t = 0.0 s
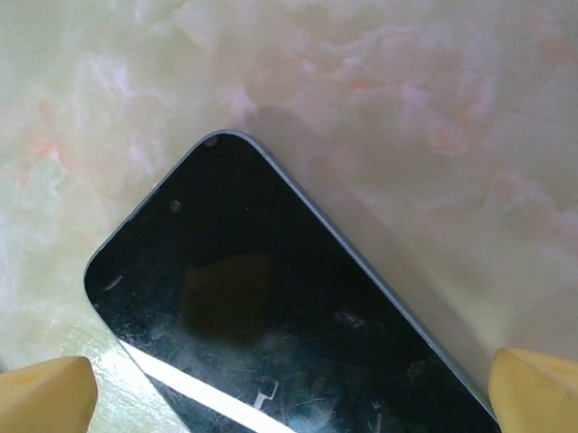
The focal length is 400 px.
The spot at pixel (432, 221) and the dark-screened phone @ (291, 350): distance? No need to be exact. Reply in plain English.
The distance of the spot at pixel (432, 221) from the dark-screened phone @ (291, 350) is about 5 cm.

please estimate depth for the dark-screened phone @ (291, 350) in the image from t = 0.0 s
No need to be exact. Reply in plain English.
Along the camera's viewing axis, the dark-screened phone @ (291, 350) in the image from t = 0.0 s is 11 cm out.

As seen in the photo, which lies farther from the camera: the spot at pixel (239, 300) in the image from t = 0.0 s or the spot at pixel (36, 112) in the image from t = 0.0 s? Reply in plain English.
Depth comparison of the spot at pixel (239, 300) in the image from t = 0.0 s and the spot at pixel (36, 112) in the image from t = 0.0 s: the farther is the spot at pixel (36, 112) in the image from t = 0.0 s.

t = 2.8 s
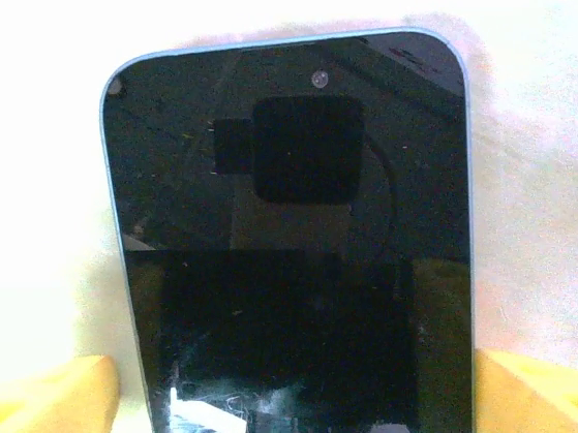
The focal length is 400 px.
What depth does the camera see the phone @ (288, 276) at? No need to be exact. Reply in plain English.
The scene depth at the phone @ (288, 276) is 9 cm.

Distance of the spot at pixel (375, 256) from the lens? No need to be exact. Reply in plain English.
The distance from the camera to the spot at pixel (375, 256) is 9 cm.

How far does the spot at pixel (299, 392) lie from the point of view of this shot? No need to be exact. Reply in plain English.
The spot at pixel (299, 392) has a depth from the camera of 9 cm.

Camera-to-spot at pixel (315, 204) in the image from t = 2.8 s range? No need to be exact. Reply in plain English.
The image puts the spot at pixel (315, 204) in the image from t = 2.8 s at a depth of 9 cm.

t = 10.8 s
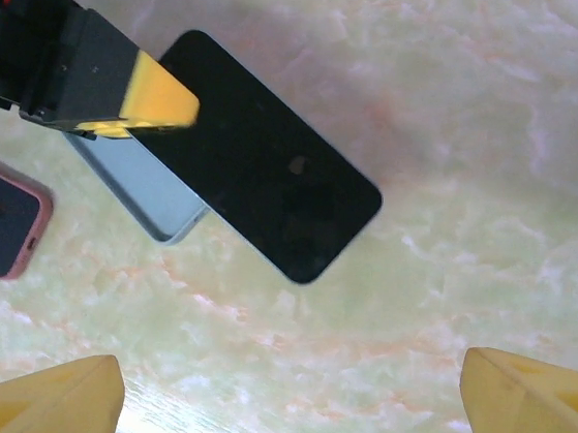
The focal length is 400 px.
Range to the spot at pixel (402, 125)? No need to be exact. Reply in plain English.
The spot at pixel (402, 125) sits 27 cm from the camera.

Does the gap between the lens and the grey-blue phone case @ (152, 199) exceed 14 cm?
yes

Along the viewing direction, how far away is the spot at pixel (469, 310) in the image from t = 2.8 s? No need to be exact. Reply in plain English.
The spot at pixel (469, 310) in the image from t = 2.8 s appears at a camera distance of 9 cm.

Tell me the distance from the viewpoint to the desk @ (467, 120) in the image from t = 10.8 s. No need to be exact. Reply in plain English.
From where the picture was taken, the desk @ (467, 120) in the image from t = 10.8 s is about 26 cm away.

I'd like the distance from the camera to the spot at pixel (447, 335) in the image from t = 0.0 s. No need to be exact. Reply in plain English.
The image puts the spot at pixel (447, 335) in the image from t = 0.0 s at a depth of 11 cm.

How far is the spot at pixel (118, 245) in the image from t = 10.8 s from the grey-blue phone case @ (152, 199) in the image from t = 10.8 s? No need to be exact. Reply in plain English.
A string stretched from the spot at pixel (118, 245) in the image from t = 10.8 s to the grey-blue phone case @ (152, 199) in the image from t = 10.8 s would measure 4 cm.

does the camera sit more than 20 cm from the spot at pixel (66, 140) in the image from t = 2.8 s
no

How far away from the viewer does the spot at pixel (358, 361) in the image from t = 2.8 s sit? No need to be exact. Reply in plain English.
The camera sees the spot at pixel (358, 361) in the image from t = 2.8 s at a depth of 9 cm.

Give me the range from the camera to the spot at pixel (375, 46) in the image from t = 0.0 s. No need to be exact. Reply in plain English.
From where the picture was taken, the spot at pixel (375, 46) in the image from t = 0.0 s is about 10 cm away.

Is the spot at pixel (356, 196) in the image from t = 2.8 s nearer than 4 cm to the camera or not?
no

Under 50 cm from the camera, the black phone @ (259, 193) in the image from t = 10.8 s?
yes

